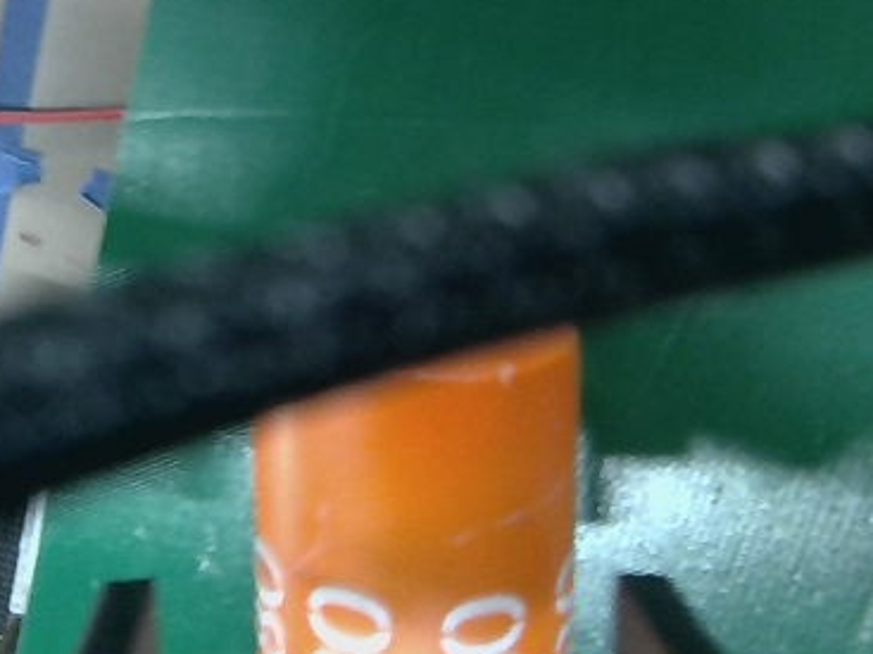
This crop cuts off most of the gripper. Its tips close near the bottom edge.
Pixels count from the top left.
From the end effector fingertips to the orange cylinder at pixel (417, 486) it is 1.3 in.
